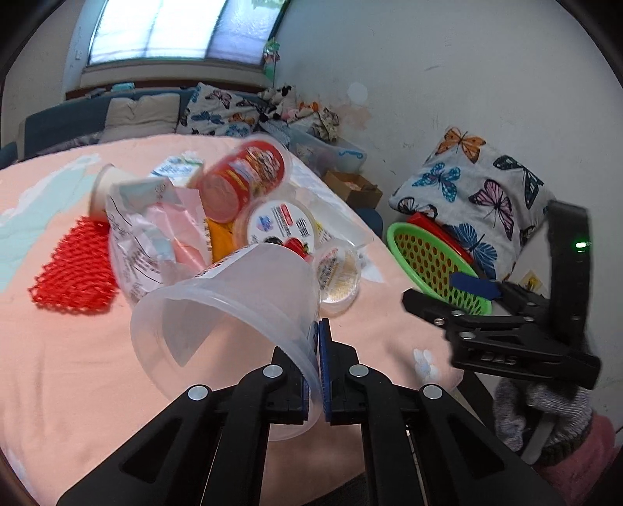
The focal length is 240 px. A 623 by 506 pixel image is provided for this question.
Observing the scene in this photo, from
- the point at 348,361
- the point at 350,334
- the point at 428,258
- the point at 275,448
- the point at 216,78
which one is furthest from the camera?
the point at 216,78

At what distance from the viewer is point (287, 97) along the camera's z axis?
5.185ft

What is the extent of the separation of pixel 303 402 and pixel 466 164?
96.2cm

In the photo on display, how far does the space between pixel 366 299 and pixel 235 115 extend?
6.049 feet

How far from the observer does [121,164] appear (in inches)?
12.86

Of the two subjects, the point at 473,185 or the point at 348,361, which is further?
the point at 473,185

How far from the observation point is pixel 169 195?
16.6cm

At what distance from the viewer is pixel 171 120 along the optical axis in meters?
1.308

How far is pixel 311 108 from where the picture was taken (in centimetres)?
149.6

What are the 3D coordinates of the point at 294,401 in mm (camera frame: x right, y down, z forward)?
(-5, 43, 66)

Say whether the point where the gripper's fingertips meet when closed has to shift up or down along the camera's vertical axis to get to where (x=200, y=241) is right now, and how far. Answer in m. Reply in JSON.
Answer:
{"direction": "up", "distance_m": 0.053}

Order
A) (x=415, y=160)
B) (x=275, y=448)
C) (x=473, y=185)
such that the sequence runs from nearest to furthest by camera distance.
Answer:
(x=275, y=448) → (x=473, y=185) → (x=415, y=160)

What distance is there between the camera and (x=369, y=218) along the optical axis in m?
1.189

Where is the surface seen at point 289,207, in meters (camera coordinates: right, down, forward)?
(-0.023, -0.060, 0.247)

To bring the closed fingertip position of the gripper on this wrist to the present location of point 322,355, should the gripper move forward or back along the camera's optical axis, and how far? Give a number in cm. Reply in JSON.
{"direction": "back", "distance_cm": 4.1}

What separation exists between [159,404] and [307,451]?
0.361 feet

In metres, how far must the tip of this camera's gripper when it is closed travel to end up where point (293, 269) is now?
0.034

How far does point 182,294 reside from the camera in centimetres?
7.7

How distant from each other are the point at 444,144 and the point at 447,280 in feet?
2.142

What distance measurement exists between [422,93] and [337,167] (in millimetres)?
645

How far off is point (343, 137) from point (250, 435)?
1.625m

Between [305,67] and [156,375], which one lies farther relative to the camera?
[305,67]

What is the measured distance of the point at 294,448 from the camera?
0.434 feet

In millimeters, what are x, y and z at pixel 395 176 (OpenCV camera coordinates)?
(450, -473, 1168)

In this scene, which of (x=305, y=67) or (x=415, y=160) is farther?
(x=305, y=67)

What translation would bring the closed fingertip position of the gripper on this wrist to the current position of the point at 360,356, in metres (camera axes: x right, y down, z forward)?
(0.047, 0.052, 0.080)

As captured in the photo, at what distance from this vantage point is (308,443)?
0.138 meters
